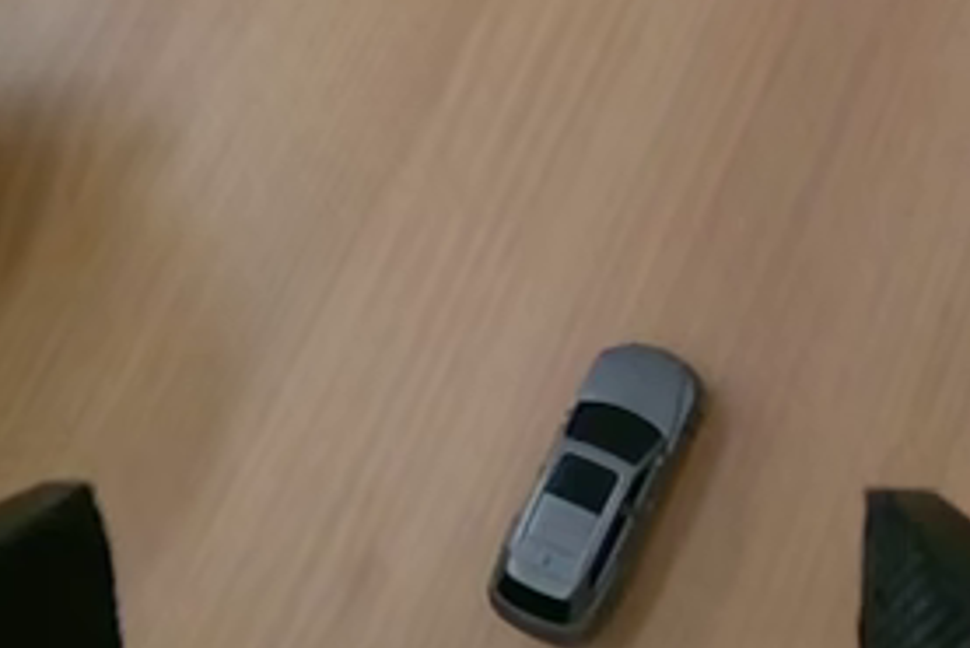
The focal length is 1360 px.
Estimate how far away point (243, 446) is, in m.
0.34
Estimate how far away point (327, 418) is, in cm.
33.5
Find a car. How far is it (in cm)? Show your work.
Pixel: (555, 579)
Edges: (532, 631), (661, 351)
Size in pixels = √((661 − 532)² + (631 − 351)²) = 308 px
Physical size ≈ 6.6 cm
Depth = focal length × physical size / size in pixels = 1360 × 6.6 / 308 = 29.1 cm
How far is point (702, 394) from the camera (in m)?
0.31
